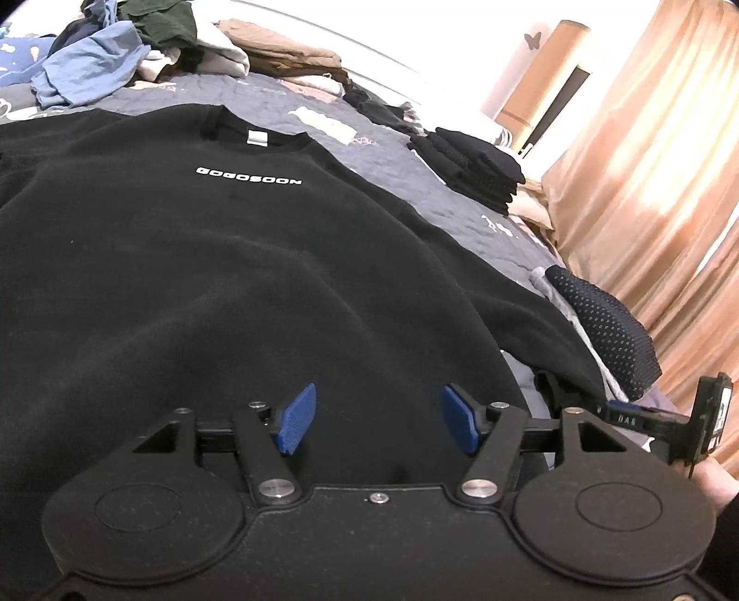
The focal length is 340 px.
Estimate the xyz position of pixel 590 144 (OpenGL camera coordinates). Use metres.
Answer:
(1.056, 0.801, -1.352)

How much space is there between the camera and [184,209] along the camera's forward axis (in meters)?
0.28

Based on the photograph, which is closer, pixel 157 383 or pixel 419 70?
pixel 157 383

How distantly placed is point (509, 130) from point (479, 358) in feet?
6.71

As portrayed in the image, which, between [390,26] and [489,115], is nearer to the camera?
[390,26]

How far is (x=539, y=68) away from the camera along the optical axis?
5.244 ft

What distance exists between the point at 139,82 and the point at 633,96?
6.599ft

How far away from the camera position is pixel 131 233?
221 millimetres

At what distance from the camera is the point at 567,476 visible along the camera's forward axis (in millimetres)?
58

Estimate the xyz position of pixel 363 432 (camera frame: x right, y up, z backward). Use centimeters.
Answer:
(-1.0, -7.9, -20.6)

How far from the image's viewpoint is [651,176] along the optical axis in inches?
44.45

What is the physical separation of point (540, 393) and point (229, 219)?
14.99 inches

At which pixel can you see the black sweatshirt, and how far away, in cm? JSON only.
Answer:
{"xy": [222, 278], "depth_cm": 23.3}

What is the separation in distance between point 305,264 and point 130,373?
0.18m

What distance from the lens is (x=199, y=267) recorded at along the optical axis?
0.23 m

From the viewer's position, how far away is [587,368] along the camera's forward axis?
385 millimetres

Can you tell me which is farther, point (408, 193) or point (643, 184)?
point (643, 184)

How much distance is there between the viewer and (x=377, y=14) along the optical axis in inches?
51.18
